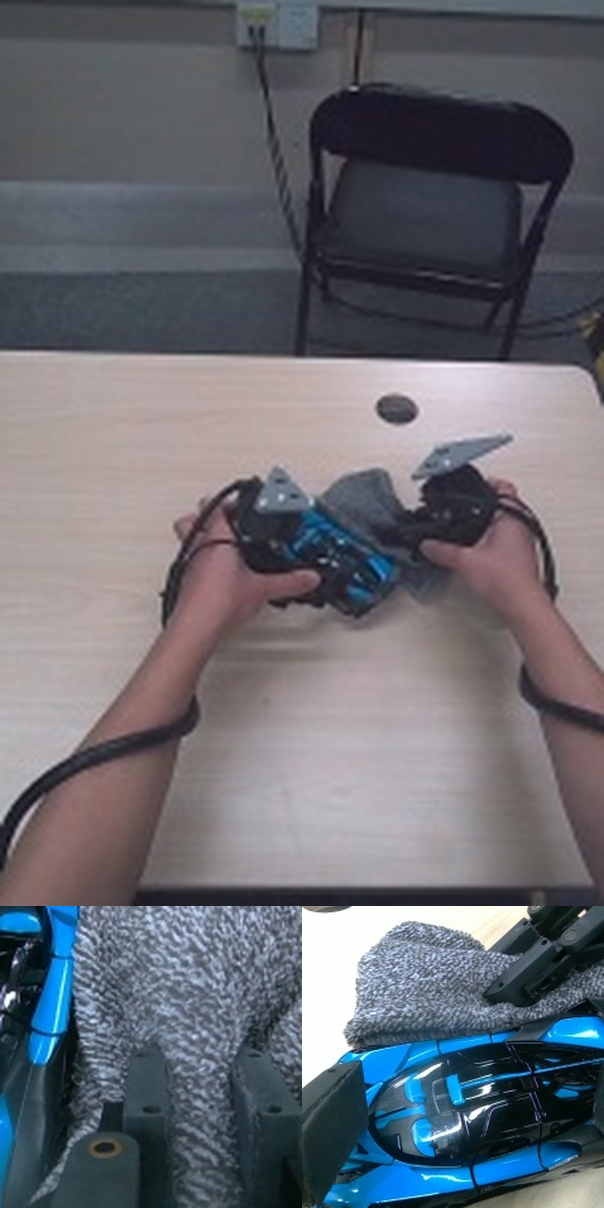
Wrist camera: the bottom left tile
**Question:** Give me the range from the camera to the bunched grey terry cloth at pixel (235, 944). I need it in centimeters. Roughly is fine. Just the number.
**Answer:** 9

**Question:** Need depth of point (179, 1058) from the camera. I need it in centimeters. Roughly is fine. Just the number.
**Answer:** 8

**Question:** How far away from the viewer does point (235, 1155) sit, in centimeters? Roughly is fine. Just the number.
**Answer:** 7

**Question:** Tell me how far into the scene point (70, 944) sits, measured from the camera. I need it in centimeters. Roughly is fine. Just the number.
**Answer:** 12

**Question:** Need the farther of point (157, 1135) and point (4, 1095) from the camera.
**Answer:** point (4, 1095)

**Question:** Point (163, 1024) — depth, in centimeters? Roughly is fine. Just the number.
**Answer:** 8

**Question:** What's the camera depth reading for point (1, 1167), in centimeters? Roughly is fine. Just the number.
**Answer:** 9

**Question:** How far is the bunched grey terry cloth at pixel (235, 944) located from point (235, 1155), in centimeters? Roughly is fine. Just the number.
**Answer:** 4

